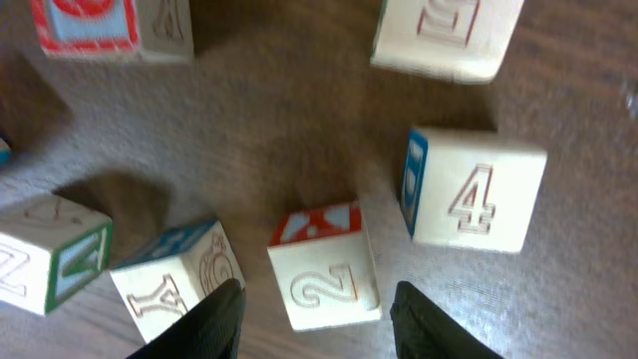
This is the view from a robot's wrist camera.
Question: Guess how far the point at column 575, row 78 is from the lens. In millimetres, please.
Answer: 106 millimetres

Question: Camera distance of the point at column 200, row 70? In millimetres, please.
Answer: 119 millimetres

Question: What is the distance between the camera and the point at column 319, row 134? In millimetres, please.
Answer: 120 millimetres

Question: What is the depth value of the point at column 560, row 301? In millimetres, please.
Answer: 127 millimetres

